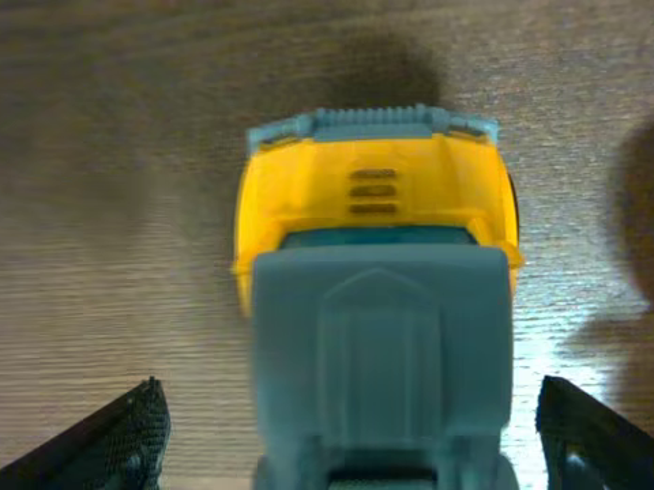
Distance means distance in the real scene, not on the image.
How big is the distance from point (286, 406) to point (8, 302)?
0.13 meters

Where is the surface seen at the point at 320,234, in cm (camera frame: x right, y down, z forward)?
(-0.1, -0.2, 8.6)

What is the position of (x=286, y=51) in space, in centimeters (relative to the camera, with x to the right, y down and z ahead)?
(-1.1, -5.4, 12.2)

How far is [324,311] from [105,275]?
0.347 ft

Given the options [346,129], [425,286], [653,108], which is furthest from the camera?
[653,108]

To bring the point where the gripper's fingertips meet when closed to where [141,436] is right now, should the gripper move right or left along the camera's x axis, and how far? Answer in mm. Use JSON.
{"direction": "left", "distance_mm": 39}

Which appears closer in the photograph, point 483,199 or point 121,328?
point 483,199

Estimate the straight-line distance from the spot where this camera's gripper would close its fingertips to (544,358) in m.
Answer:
0.08

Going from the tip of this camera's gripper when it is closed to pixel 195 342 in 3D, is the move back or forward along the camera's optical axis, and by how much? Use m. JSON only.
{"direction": "forward", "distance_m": 0.053}

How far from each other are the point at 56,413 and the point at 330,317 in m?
0.14

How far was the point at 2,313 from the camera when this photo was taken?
15.2cm

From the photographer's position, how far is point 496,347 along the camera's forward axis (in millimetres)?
66

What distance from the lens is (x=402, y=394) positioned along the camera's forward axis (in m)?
0.07

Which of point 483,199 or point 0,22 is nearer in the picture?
point 483,199

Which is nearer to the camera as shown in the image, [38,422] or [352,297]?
[352,297]

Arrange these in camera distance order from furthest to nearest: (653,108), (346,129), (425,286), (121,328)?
(121,328)
(653,108)
(346,129)
(425,286)

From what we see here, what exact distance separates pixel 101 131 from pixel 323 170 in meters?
0.08

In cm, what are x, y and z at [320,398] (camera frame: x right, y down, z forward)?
(-0.1, 2.3, 6.8)

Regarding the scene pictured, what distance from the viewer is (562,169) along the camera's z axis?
0.12 meters

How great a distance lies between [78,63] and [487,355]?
5.28 inches

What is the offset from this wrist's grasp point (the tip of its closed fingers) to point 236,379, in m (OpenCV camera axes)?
(-0.033, 0.011, 0.055)

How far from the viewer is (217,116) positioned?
0.13 meters

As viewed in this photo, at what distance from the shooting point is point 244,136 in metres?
0.13

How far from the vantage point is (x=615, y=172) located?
0.12 metres

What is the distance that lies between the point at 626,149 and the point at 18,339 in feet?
0.66

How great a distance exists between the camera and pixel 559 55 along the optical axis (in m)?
0.12

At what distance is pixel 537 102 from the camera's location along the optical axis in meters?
0.12
